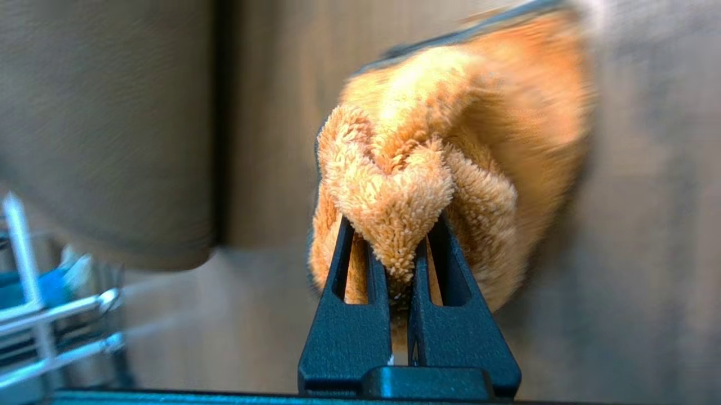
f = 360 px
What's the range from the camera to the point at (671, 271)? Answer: 12.0 cm
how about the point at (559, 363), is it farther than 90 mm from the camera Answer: Yes
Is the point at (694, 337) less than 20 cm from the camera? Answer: Yes
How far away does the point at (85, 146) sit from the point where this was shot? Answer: 24.5 cm
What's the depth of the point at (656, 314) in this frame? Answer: 12.6 cm
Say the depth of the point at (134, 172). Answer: 26.8 cm
